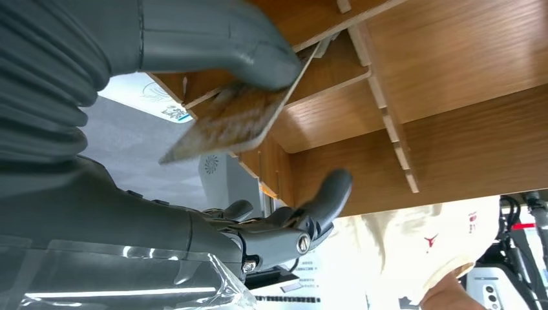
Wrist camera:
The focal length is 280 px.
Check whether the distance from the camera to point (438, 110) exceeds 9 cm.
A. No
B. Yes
B. Yes
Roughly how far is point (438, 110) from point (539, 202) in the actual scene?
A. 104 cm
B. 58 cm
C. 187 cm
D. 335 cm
C. 187 cm
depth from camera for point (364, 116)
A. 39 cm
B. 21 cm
B. 21 cm
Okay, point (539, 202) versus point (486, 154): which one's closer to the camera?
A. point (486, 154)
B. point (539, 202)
A. point (486, 154)
